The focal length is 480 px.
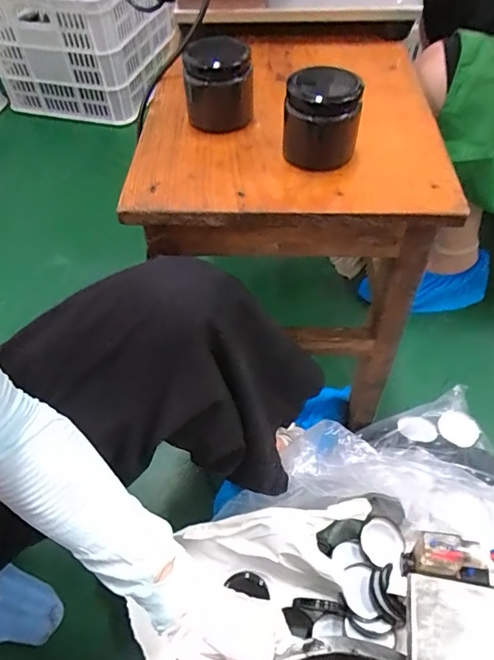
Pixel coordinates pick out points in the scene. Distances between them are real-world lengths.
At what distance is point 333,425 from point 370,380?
0.275 feet

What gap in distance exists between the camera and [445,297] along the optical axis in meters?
0.91

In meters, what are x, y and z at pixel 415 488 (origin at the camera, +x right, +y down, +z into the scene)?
(0.222, 0.209, 0.632)

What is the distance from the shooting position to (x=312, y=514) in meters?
0.59

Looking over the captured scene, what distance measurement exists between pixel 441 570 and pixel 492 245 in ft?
2.93

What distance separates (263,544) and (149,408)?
0.981 feet

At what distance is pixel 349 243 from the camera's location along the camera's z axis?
439 mm

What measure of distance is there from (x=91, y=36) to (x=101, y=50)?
1.42 inches

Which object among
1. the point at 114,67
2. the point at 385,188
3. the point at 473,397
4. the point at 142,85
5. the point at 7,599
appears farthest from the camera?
the point at 142,85

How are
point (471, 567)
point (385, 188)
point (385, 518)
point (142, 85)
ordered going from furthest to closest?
point (142, 85) > point (385, 518) > point (385, 188) > point (471, 567)

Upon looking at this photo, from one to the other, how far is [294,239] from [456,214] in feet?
0.45

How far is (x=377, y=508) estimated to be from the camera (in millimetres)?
688

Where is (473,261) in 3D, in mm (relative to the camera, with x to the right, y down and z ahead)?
(412, -125, 872)

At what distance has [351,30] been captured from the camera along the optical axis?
0.59m

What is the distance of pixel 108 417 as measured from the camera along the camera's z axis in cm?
39.4

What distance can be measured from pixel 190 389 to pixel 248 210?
0.16 meters

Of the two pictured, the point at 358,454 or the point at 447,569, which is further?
the point at 358,454

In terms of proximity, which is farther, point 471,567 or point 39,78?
point 39,78

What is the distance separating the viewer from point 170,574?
37.0 centimetres

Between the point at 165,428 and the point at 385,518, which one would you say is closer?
the point at 165,428

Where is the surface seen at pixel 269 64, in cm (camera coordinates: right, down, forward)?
(2.7, -31.7, 57.3)

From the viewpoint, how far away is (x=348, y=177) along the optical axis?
425mm

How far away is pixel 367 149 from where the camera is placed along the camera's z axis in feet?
1.48
